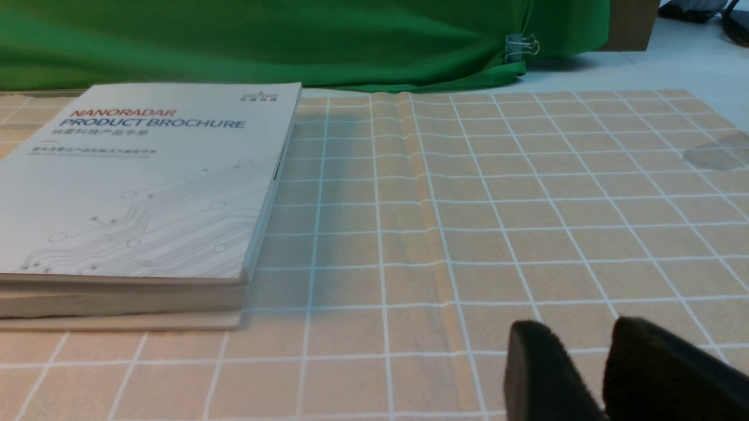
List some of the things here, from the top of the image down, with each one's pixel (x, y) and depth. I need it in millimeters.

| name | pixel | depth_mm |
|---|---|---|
| green cloth | [562, 28] | 589 |
| green cloth | [389, 45] | 585 |
| black binder clip | [516, 46] | 581 |

